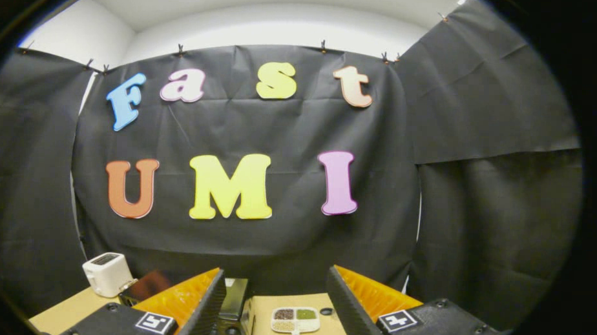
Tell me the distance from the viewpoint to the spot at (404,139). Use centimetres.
Approx. 95.8 centimetres.
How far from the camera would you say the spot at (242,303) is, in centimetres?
Approx. 37.8 centimetres.
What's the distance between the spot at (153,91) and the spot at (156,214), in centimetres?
Approx. 68.6 centimetres.
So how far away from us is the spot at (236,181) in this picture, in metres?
Approx. 0.821 metres.
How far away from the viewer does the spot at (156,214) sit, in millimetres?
Approx. 682 millimetres.
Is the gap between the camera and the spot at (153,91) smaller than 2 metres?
Yes.
